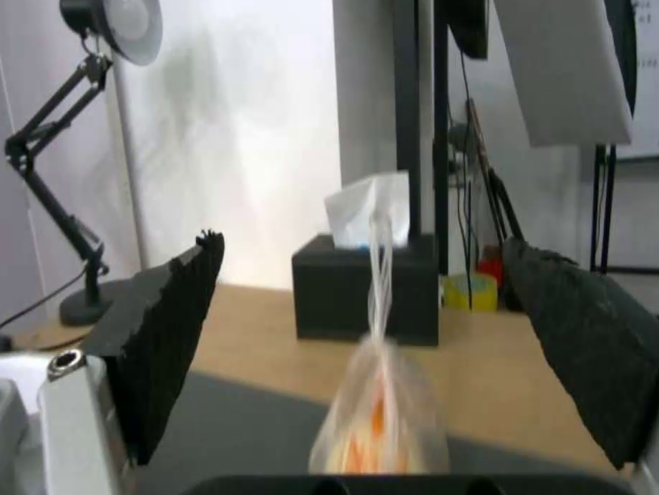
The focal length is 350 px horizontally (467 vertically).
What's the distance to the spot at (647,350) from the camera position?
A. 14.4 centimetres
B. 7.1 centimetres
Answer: B
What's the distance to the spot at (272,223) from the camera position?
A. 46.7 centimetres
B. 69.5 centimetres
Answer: B
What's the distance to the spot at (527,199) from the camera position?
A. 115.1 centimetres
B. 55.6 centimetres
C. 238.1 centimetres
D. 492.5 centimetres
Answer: C
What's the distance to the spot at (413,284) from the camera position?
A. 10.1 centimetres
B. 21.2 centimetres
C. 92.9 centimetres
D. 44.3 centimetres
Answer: D
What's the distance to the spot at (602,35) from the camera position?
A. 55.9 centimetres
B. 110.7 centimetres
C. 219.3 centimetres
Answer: B
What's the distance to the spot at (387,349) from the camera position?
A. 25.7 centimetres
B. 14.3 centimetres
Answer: A
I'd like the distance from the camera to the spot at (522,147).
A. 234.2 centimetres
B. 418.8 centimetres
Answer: A
